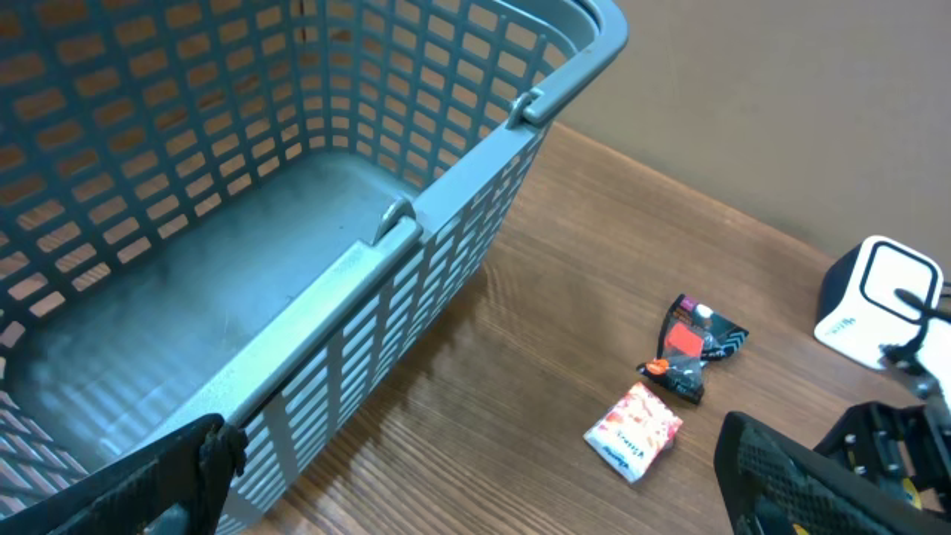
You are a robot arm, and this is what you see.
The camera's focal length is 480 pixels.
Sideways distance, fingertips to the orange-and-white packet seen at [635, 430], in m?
0.135 meters right to line up with the orange-and-white packet seen at [635, 430].

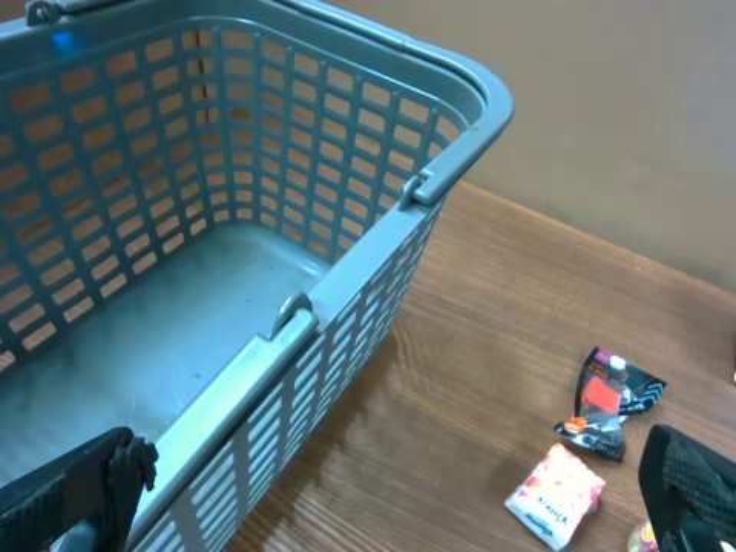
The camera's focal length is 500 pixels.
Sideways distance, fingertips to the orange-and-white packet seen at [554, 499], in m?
0.132 meters right to line up with the orange-and-white packet seen at [554, 499].

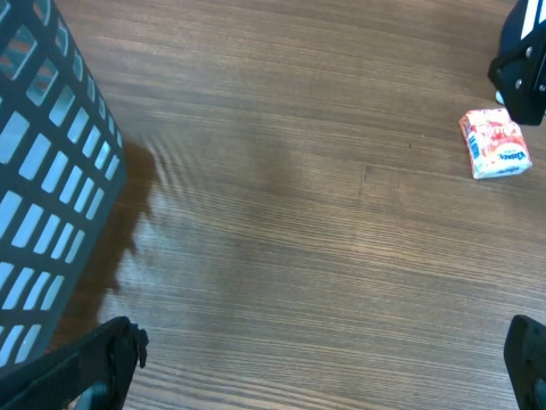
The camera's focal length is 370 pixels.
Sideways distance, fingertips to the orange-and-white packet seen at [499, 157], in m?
0.180 meters right to line up with the orange-and-white packet seen at [499, 157].

